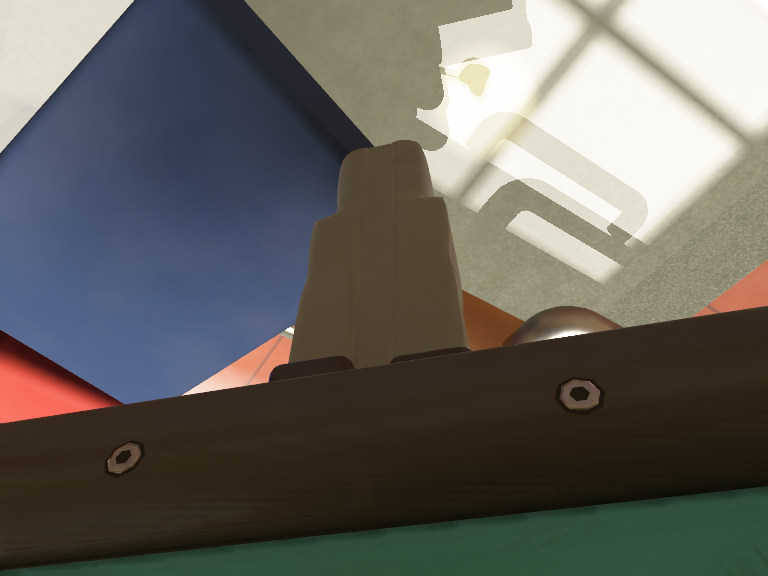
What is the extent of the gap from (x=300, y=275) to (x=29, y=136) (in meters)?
0.076

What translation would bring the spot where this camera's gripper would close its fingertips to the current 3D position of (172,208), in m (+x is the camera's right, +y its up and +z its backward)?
(-0.058, -0.006, -0.007)

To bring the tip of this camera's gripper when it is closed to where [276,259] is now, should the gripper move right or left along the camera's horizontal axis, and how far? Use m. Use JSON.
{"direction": "left", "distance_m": 0.032}

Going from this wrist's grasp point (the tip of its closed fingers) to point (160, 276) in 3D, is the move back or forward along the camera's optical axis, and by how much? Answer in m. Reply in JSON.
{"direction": "forward", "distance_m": 0.022}

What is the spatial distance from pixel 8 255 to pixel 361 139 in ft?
0.350

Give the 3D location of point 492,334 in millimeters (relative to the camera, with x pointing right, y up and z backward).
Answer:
(35, -15, -189)

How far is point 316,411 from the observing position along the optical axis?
6.6 centimetres

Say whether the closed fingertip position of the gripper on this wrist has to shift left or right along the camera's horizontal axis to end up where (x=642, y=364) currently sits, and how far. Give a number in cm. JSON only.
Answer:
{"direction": "right", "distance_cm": 2.5}

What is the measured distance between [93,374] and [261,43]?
0.421 feet

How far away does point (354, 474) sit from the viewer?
58 mm

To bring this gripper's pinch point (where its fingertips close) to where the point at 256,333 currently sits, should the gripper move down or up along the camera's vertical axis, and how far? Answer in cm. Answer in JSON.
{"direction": "down", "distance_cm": 4.2}

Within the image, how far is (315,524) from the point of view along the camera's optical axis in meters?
0.055

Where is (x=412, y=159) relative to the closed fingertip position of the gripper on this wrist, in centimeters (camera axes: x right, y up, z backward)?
(0.5, 0.1, 1.7)

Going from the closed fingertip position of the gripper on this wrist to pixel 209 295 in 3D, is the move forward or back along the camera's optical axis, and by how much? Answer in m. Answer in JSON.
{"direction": "forward", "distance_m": 0.027}

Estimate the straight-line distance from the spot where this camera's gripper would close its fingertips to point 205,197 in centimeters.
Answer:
4.9

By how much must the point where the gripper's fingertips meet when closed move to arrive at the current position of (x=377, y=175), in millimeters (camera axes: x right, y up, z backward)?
(-3, -2, 18)

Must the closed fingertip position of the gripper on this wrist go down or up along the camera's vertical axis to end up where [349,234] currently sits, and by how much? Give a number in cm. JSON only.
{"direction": "down", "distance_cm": 1.7}

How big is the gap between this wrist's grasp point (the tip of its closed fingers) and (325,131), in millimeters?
20

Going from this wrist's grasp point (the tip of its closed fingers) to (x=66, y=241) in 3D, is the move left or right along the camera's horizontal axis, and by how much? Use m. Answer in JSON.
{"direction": "left", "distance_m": 0.090}

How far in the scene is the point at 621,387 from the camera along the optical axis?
59mm
